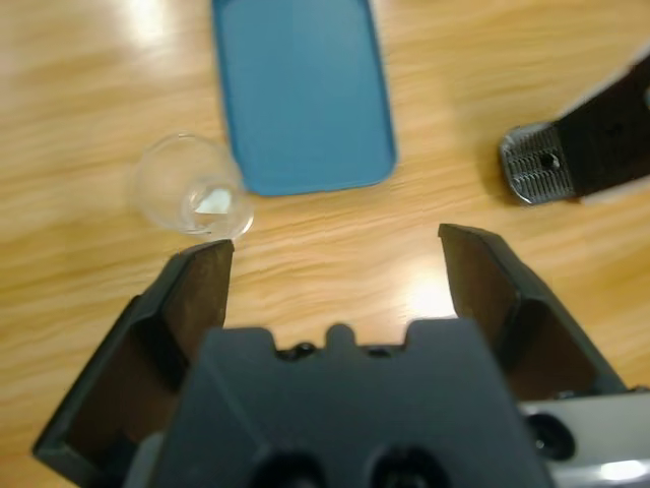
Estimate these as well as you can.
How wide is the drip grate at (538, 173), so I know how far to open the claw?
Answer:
7.0 cm
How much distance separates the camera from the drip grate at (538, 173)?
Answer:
32.0 cm
